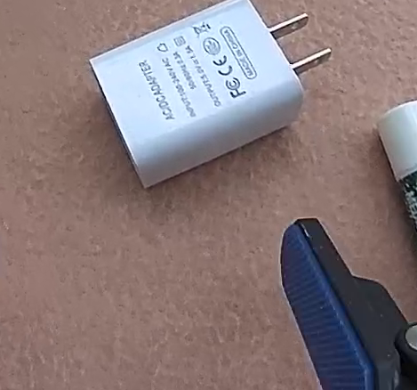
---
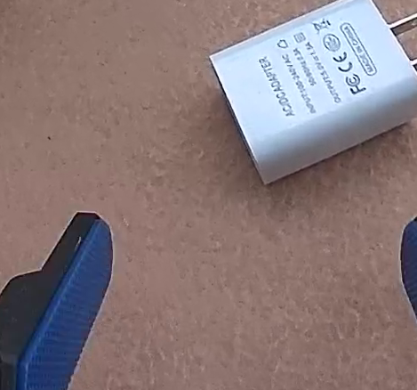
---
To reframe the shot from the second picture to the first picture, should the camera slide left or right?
Right.

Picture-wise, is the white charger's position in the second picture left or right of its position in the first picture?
Right.

